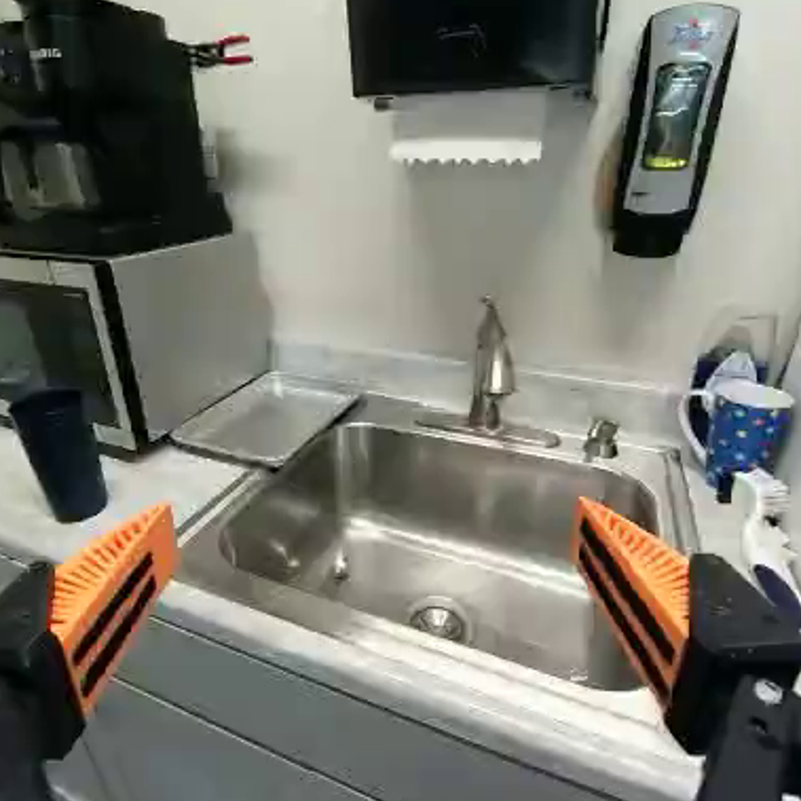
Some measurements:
Q1. How long is the dark blue cup physically?
A1. Roughly 17.4 cm.

Q2. How far is the flat metal tray from the brush?
A2. Roughly 73.5 cm.

Q3. Please report the distance between the lens and the blue dotted mug.
A3. Roughly 64.4 cm.

Q4. which is deeper the dark blue cup or the flat metal tray
A4. The flat metal tray.

